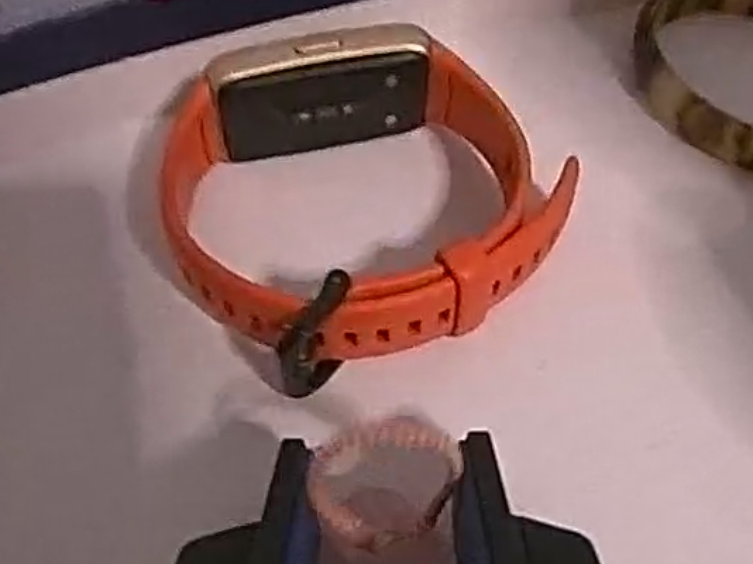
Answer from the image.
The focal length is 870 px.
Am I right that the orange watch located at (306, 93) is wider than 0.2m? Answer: Nope
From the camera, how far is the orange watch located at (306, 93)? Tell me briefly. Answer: Around 0.160m.
